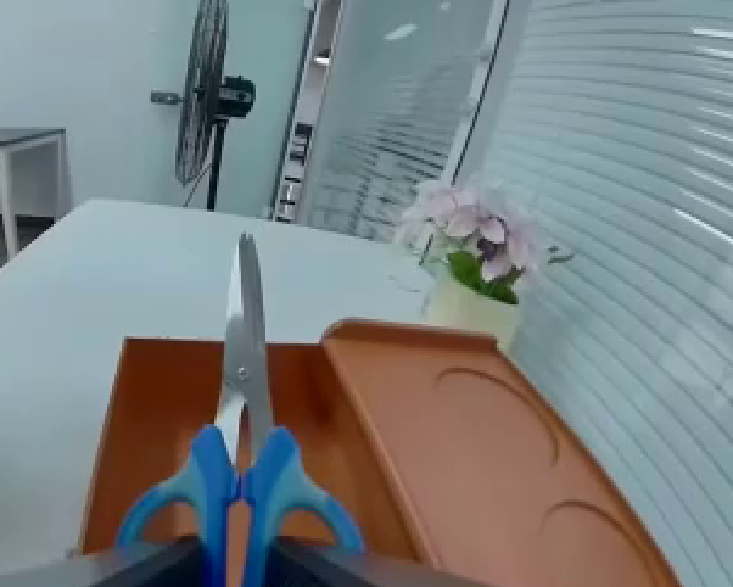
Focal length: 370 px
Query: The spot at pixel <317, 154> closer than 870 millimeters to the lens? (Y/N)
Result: N
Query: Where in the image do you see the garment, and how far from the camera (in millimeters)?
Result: I can't find the garment in this picture.
